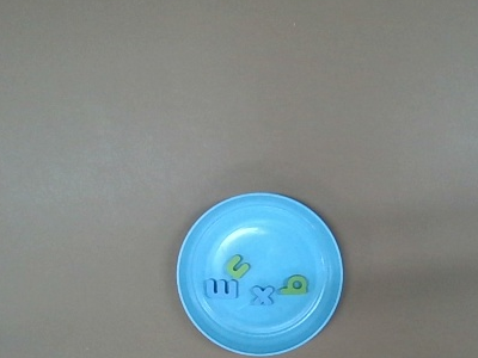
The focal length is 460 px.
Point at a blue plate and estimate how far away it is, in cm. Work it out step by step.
Position in the image: (279, 228)
Edges: (177, 275), (343, 275)
Size in pixels = 343 - 177 = 166 px
True size ~ 20.0 cm
Distance = focal length * true size / size in pixels = 460 * 20.0 / 166 = 55.4 cm
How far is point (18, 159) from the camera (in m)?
0.554
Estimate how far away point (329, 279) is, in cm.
57.1
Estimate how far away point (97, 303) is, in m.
0.580
